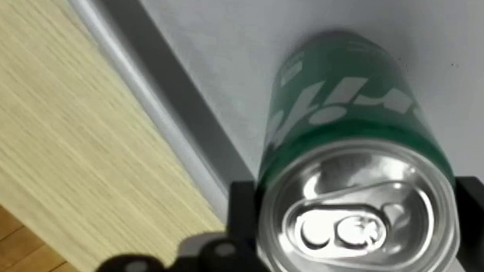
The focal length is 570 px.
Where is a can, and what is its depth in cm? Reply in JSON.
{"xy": [357, 237], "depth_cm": 15.1}
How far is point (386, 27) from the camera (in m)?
0.23
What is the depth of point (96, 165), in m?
0.27
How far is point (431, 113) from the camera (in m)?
0.25
